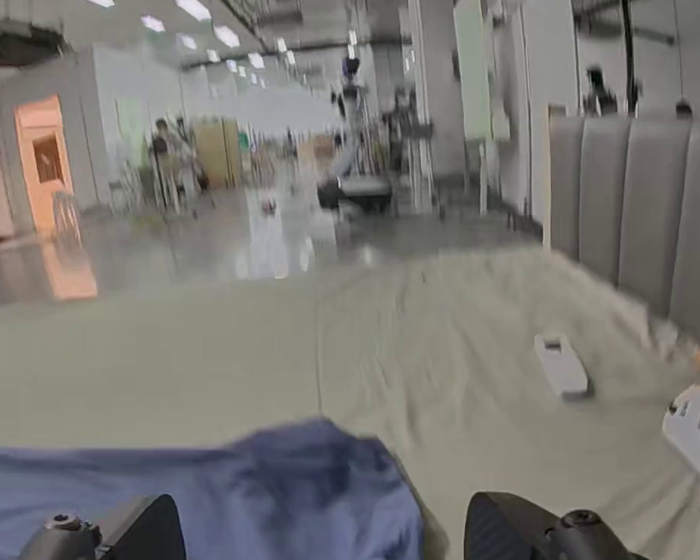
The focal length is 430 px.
Estimate the true distance between the surface at <245, 109> and the surface at <29, 257>. Give it in m. Answer in JSON.

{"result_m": 3.99}

How far is the surface at <393, 347> away from the surface at <233, 276>? Give it in m. Answer in JSON.

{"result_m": 2.29}

Estimate how far from the lens the surface at <534, 186> is. Give it in m. Answer in JSON.

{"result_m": 3.22}

ok so the surface at <233, 276> and the surface at <245, 109>, which one is further away from the camera in this shot
Answer in JSON.

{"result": "surface at <245, 109>"}

depth of the surface at <29, 257>
Give it in m. Answer in JSON.

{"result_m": 4.39}

how much deeper in the frame is the surface at <525, 167> than the surface at <330, 476>
Give it in m. Answer in JSON.

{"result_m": 2.97}

Measure the surface at <330, 476> to the surface at <534, 186>, straight line. Give it in m. Answer in JSON.

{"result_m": 3.33}

